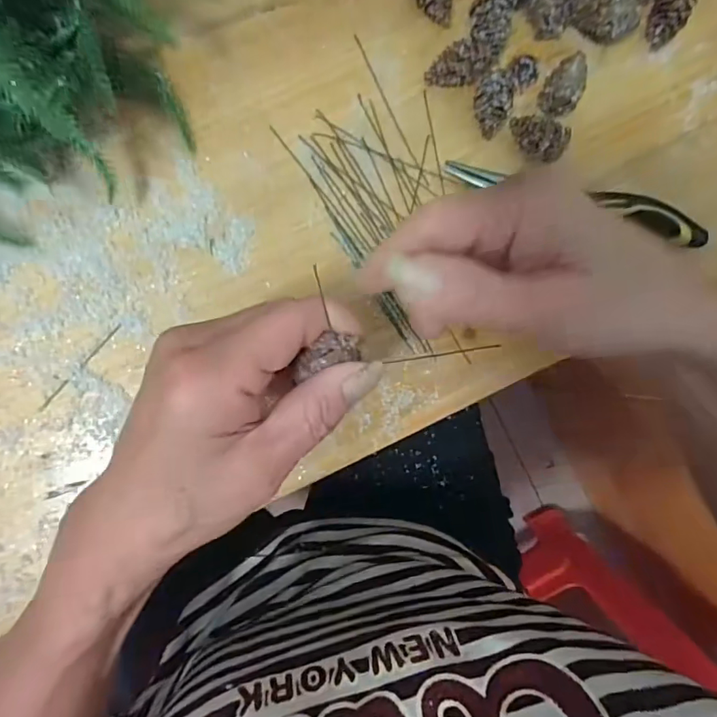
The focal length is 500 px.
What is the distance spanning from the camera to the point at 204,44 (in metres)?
0.282

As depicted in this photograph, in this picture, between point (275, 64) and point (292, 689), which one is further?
point (275, 64)

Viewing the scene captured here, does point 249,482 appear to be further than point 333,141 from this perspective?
No

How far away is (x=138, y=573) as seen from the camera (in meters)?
0.178

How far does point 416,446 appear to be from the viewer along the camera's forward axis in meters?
0.426

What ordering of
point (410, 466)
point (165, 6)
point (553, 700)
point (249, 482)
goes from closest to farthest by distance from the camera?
1. point (249, 482)
2. point (553, 700)
3. point (165, 6)
4. point (410, 466)

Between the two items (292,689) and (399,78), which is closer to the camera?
(292,689)

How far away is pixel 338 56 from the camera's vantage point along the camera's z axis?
293mm

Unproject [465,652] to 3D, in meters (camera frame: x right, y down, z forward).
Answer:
(0.050, 0.138, 0.236)

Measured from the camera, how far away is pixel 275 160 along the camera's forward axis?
288 mm

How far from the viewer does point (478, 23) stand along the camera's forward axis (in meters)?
0.288

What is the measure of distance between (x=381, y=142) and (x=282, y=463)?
0.208 meters

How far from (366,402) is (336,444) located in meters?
0.030

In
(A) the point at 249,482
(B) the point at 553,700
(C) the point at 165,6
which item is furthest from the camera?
(C) the point at 165,6

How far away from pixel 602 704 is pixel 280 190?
29.2cm

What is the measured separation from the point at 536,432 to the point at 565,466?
0.088 metres

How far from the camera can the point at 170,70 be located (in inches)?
10.93

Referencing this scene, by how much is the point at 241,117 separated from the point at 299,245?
0.082 meters

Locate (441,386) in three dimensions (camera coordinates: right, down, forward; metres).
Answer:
(0.050, 0.017, 0.301)

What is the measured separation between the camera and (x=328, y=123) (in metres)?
0.292

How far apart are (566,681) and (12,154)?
370 millimetres

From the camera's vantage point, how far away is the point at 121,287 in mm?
279

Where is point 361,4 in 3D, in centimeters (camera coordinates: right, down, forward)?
(0.2, -21.3, 29.5)
